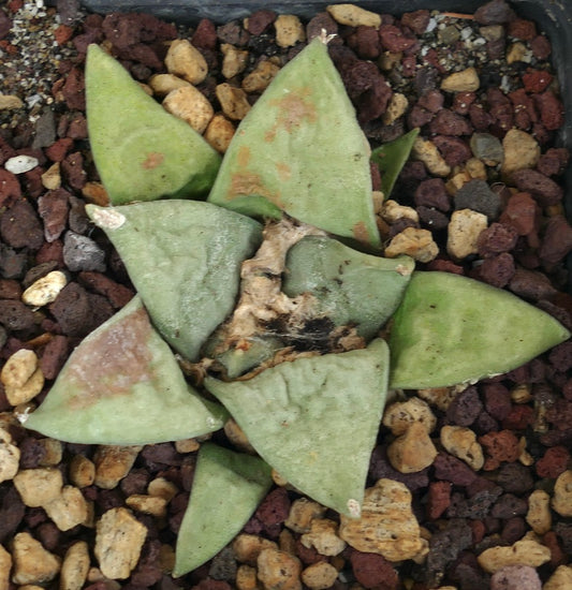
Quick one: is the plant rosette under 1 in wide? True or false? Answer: False.
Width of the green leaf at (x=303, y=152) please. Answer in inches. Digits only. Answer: 0.9
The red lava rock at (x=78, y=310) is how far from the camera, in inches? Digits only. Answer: 7.7
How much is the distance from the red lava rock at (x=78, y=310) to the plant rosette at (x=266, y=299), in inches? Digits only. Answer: 1.2
